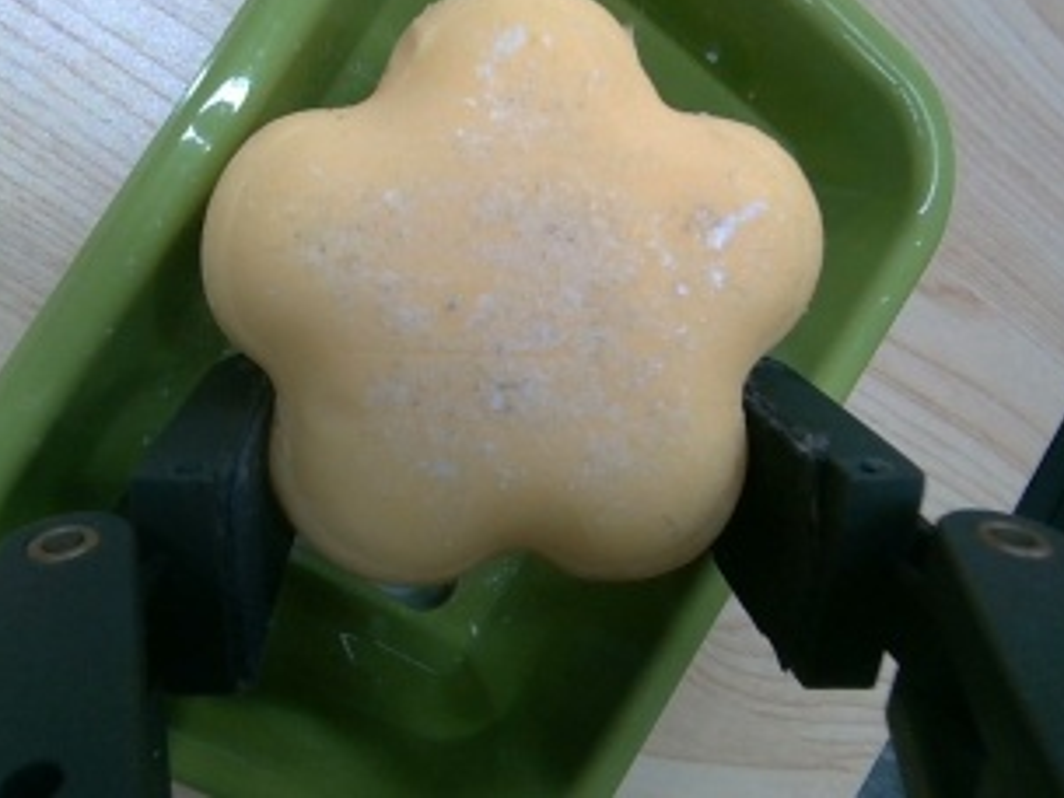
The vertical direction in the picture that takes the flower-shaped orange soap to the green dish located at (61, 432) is down.
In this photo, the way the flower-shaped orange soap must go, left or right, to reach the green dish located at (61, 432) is left.
